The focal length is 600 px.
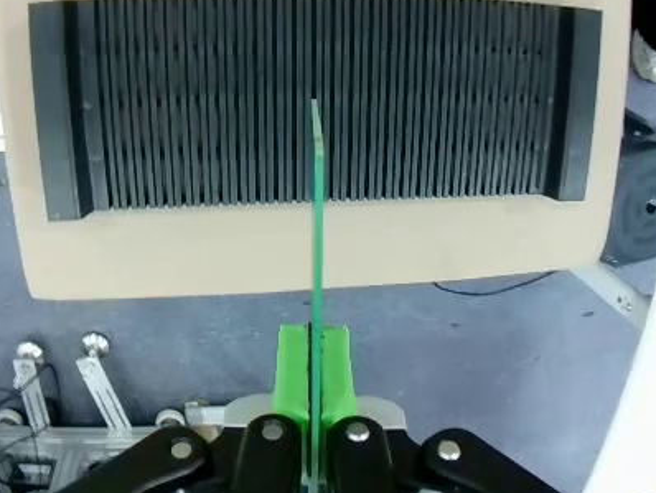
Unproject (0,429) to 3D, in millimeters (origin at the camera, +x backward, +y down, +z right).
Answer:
(-1460, 543, -929)

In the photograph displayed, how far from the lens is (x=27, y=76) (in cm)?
44.2

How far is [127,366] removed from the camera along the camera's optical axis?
158.6cm

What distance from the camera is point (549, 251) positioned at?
0.594m

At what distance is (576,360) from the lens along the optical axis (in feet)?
6.076

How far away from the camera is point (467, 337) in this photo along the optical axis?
1730mm

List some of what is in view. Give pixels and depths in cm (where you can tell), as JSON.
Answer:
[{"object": "bcb", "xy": [315, 203]}, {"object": "rack", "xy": [188, 104], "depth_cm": 46.1}]

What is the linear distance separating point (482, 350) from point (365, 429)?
1.730 metres

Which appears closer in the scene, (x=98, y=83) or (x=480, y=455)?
(x=480, y=455)

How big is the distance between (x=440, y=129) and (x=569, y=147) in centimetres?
12.3

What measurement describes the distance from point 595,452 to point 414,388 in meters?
0.940

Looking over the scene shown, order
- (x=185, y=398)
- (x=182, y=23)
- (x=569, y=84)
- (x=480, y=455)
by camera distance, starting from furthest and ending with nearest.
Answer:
(x=185, y=398) > (x=569, y=84) > (x=182, y=23) > (x=480, y=455)

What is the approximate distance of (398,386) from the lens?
1754mm

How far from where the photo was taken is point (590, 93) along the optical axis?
1.595 feet

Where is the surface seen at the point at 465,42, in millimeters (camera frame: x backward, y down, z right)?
(-475, -173, 119)

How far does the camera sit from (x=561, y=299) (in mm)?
1742

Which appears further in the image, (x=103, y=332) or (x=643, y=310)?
(x=103, y=332)

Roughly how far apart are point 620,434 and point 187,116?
718 mm
